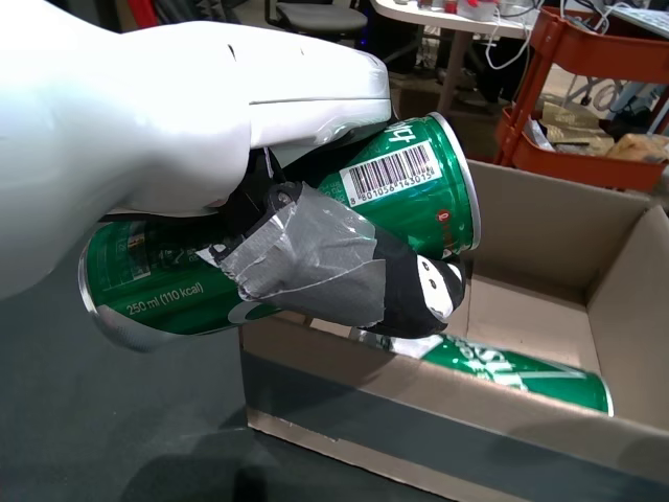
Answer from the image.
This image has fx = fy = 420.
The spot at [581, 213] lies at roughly thirty-three centimetres from the camera.
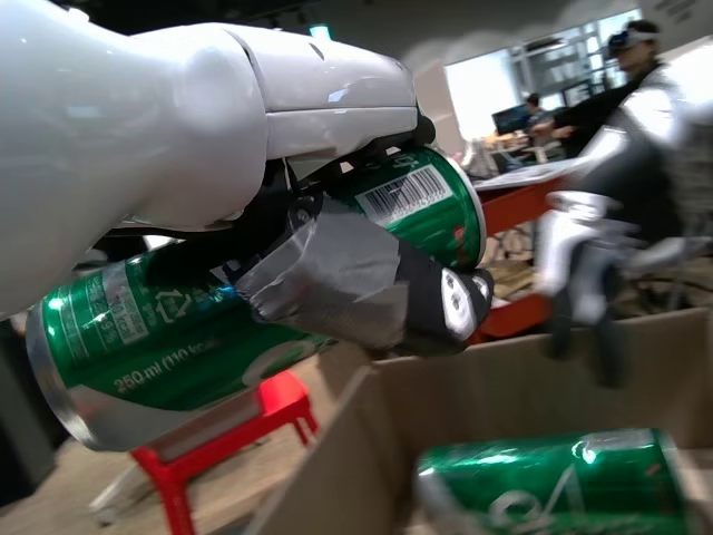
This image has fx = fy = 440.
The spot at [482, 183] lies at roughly one hundred forty-nine centimetres from the camera.
